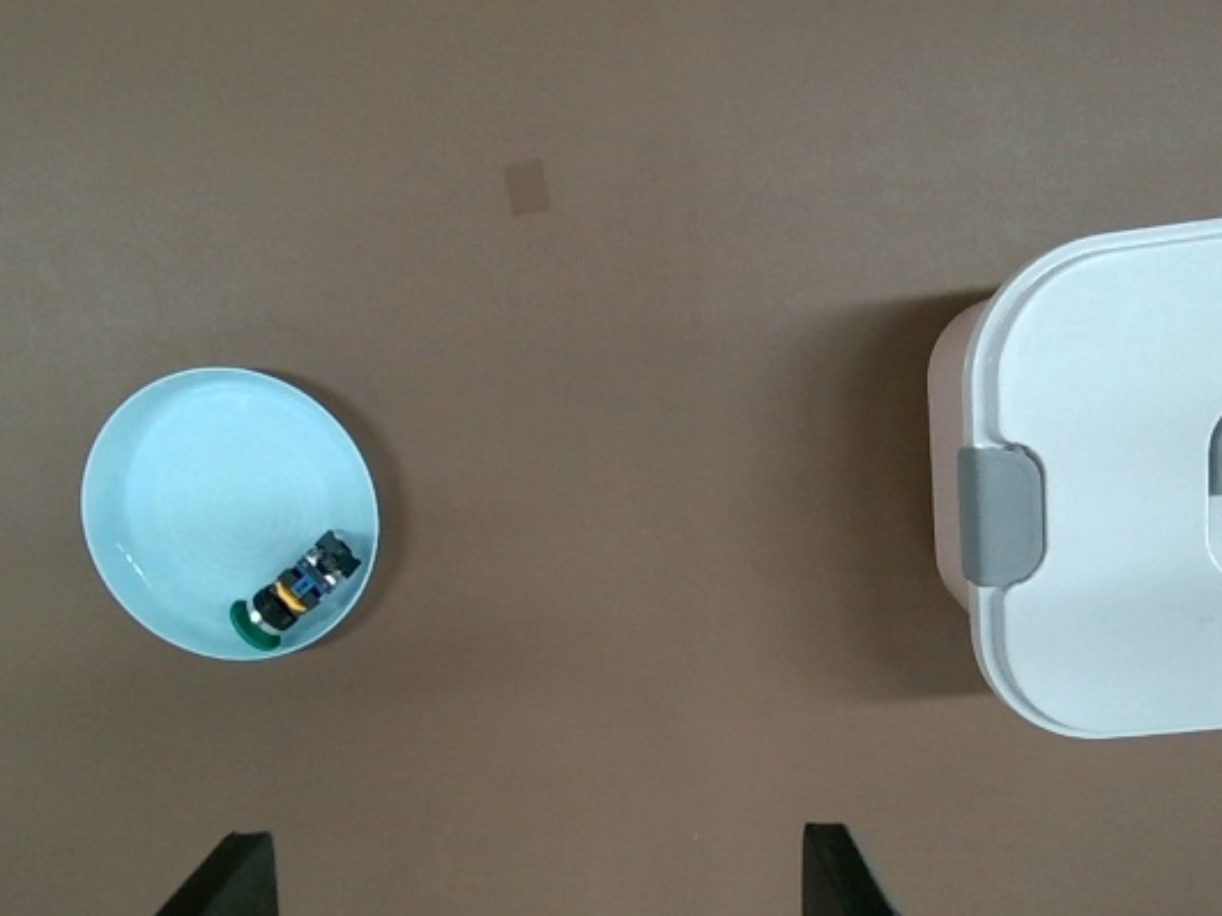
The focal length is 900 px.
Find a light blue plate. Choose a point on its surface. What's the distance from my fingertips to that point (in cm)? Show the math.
Where the fingertips would meet: pixel (544, 844), depth: about 16.4 cm
Light blue plate: pixel (217, 475), depth: about 56.3 cm
Ahead = object depth - fingertip depth = 56.3 - 16.4 = 39.9 cm
Right of the fingertips: about -23.3 cm
Down from the fingertips: about -8.2 cm
Total distance = sqrt(ahead^2 + right^2 + down^2) = sqrt(39.9^2 + (-23.3)^2 + (-8.2)^2) = 46.9 cm
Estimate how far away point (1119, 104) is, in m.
0.518
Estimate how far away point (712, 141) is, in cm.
52.5
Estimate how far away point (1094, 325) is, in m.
0.392
